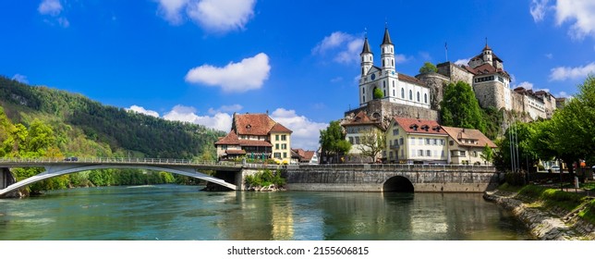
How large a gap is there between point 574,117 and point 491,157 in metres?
43.9

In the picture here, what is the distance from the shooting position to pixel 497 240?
2267 centimetres

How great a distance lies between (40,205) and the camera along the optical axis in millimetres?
45562

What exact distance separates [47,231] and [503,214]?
1221 inches

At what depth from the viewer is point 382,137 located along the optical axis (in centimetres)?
7725

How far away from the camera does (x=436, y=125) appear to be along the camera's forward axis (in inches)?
3031

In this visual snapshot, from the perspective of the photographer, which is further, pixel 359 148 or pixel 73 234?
pixel 359 148

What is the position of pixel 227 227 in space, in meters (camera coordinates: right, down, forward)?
(-4.40, 6.14, 28.88)

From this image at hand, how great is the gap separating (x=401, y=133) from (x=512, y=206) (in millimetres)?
35897

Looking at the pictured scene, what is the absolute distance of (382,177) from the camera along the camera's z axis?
205 ft

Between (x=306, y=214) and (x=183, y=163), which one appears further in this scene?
(x=183, y=163)

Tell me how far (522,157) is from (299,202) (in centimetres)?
3021

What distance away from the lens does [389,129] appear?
7656 centimetres

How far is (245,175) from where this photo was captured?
69625 mm

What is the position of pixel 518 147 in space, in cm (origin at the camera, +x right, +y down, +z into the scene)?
(2763, 225, 5719)

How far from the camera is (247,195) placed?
58906 mm

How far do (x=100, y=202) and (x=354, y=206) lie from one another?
28.8m

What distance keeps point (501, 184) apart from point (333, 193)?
69.2ft

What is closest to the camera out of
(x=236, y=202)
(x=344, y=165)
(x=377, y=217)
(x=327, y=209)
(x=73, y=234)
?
(x=73, y=234)

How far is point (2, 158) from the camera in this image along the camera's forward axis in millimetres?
60594

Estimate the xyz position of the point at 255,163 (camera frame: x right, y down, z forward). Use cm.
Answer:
(-686, 550, 7475)

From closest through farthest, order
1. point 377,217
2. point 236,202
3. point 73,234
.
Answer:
point 73,234 → point 377,217 → point 236,202

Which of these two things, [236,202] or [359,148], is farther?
[359,148]
